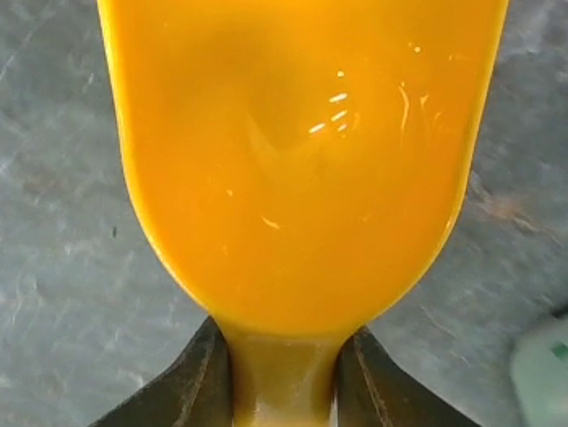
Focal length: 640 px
distance from camera to pixel (x=544, y=30)? -> The depth is 18 centimetres.
What is the distance between the camera and pixel (x=369, y=354)? -> I'd say 12 centimetres.
In this picture, how far from the camera is pixel (x=401, y=25)? -> Close to 9 centimetres.
